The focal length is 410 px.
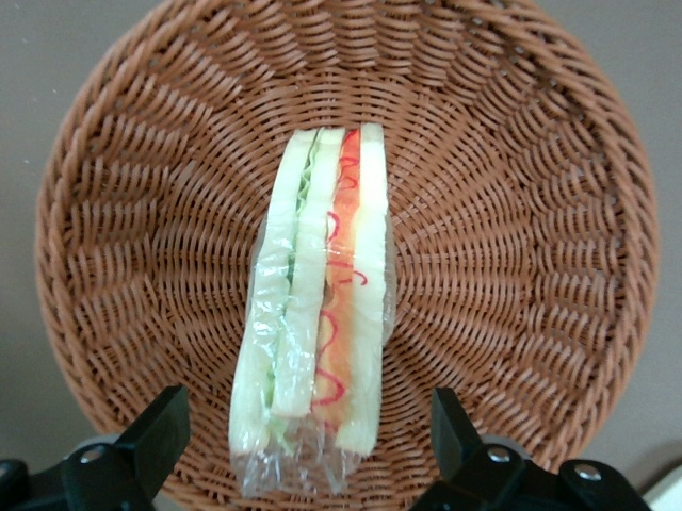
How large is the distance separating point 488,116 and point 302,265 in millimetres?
137

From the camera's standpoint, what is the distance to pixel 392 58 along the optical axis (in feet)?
0.695

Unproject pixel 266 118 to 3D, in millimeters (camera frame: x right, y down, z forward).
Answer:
(-42, -78, 226)

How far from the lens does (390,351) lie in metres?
0.249

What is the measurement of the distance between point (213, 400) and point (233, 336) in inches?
1.64

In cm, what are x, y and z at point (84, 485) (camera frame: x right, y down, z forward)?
(-5.8, 5.1, 9.2)

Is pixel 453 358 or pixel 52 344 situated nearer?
pixel 52 344

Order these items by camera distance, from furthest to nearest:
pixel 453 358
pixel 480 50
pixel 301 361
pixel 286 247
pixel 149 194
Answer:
pixel 453 358, pixel 149 194, pixel 480 50, pixel 286 247, pixel 301 361

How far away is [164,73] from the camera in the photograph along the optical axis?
0.190 meters

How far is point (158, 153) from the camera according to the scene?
0.217m

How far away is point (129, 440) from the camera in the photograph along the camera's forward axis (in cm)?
11.4

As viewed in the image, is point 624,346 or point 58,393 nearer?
point 624,346

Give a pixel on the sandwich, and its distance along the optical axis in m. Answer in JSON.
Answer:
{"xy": [319, 297], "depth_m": 0.150}

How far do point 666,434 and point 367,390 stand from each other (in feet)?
0.836

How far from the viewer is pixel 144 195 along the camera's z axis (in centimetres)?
22.4

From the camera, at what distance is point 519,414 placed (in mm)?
226

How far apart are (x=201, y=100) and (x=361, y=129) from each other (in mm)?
85

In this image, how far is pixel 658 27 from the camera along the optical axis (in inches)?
9.05
